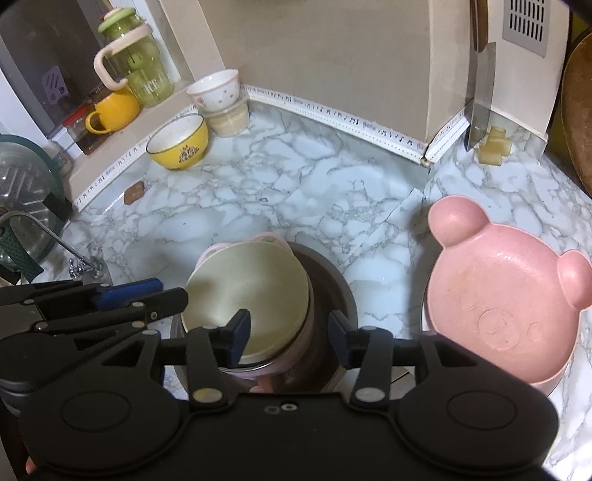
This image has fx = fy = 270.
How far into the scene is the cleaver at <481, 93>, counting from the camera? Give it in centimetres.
Depth: 30cm.
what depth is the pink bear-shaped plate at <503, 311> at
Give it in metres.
The camera is 0.22m from the pink bear-shaped plate at <503, 311>.
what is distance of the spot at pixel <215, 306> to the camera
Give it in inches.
10in, roughly.
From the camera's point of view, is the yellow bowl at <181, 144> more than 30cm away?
Yes
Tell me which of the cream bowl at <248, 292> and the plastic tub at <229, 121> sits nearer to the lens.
The cream bowl, it seems.
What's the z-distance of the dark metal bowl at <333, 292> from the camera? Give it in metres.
0.25m or so.
